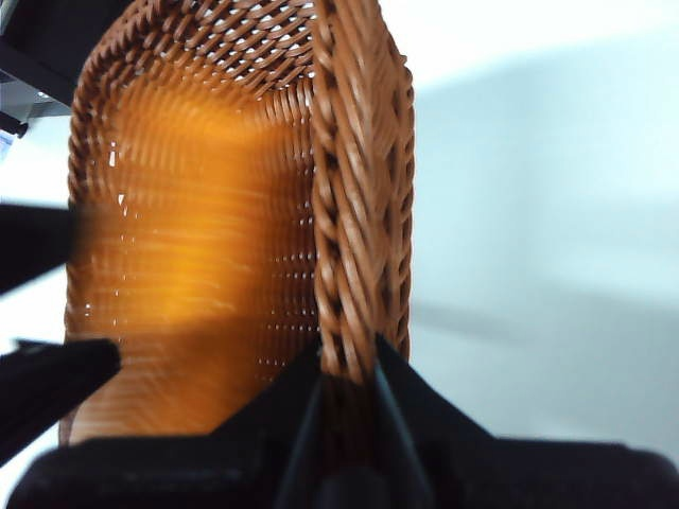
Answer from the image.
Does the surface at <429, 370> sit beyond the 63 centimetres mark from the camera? No
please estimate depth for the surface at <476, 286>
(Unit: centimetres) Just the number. 27.6
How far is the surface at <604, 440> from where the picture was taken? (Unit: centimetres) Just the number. 21.9
